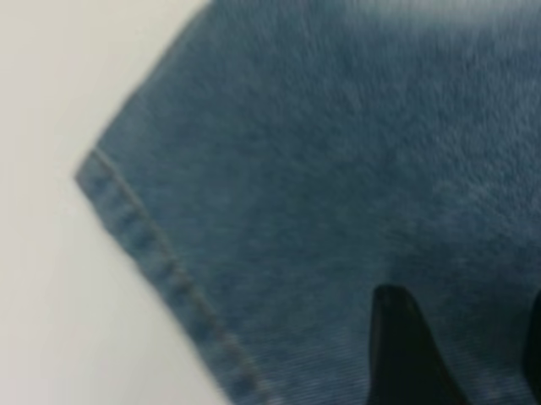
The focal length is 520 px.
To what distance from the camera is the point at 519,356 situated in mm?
130

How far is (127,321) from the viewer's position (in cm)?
18.7

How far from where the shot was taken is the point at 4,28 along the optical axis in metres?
0.224

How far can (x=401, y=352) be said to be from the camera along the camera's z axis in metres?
0.094

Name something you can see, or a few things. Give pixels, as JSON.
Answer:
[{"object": "denim", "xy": [321, 169]}]

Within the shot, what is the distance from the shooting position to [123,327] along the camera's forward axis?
0.187m

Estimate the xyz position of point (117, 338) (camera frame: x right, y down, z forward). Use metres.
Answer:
(-0.057, 0.047, 0.187)

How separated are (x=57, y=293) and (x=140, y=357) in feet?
0.140

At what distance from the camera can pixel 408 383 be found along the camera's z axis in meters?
0.084

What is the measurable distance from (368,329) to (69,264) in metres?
0.116

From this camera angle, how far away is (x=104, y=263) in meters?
0.192

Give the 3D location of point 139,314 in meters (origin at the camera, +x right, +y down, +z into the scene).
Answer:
(-0.049, 0.038, 0.185)

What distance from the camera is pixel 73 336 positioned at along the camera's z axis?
0.192 m
